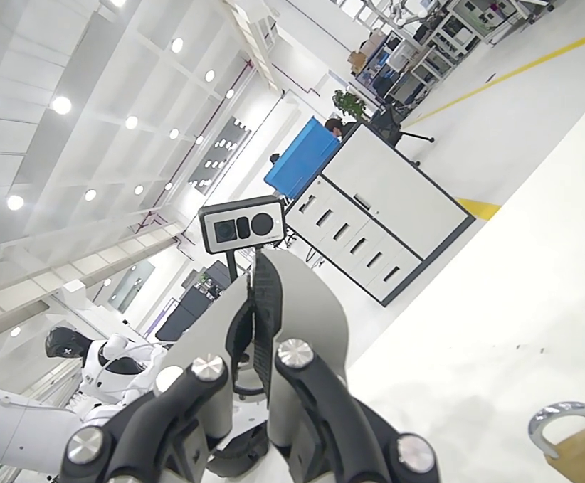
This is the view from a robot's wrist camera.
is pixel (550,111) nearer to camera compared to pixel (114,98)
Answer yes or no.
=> yes
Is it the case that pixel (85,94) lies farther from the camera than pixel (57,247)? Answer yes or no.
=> no
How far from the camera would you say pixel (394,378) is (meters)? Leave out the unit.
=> 0.42
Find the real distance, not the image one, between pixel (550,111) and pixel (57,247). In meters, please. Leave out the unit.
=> 5.91
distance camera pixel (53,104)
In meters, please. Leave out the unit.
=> 3.39
